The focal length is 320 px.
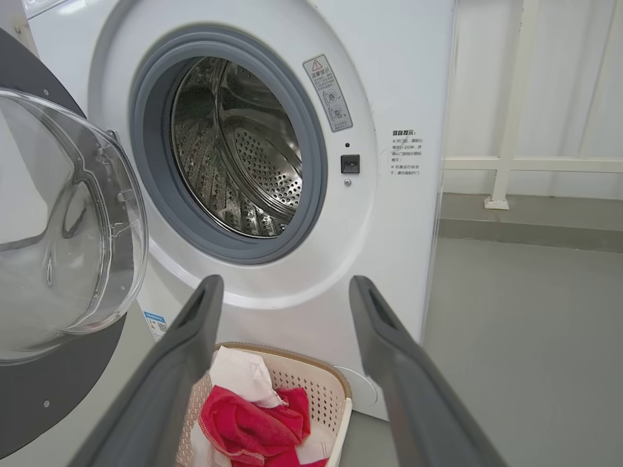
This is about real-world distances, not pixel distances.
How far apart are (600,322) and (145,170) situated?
108.7 centimetres

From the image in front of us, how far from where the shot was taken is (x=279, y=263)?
52.5cm

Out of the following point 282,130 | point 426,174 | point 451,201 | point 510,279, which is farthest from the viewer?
point 451,201

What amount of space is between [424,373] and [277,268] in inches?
18.47

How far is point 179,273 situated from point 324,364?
1.090 ft

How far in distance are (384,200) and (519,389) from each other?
1.800 ft

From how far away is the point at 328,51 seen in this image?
366 mm

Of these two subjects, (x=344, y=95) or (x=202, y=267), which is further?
(x=202, y=267)

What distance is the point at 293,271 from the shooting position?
521mm

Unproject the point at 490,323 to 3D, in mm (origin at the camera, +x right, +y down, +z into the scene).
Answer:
(449, 229, 834)

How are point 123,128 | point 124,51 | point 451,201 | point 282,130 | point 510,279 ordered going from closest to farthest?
point 124,51, point 123,128, point 282,130, point 510,279, point 451,201

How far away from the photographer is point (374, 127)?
0.37 metres

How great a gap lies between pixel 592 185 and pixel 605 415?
1.00 meters

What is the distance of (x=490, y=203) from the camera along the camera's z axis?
1.25 meters

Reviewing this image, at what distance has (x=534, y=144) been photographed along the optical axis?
1.27 metres

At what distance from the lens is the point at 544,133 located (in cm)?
124.3

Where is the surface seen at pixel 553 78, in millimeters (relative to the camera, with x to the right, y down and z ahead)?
(815, -523, 1176)

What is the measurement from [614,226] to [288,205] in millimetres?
1055

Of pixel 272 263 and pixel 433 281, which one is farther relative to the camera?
pixel 433 281

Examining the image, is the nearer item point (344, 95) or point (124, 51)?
point (344, 95)

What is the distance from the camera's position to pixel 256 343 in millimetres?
600

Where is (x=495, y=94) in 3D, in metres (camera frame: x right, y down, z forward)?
(0.657, -0.499, 1.243)

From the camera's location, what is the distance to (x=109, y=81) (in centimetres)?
48.9
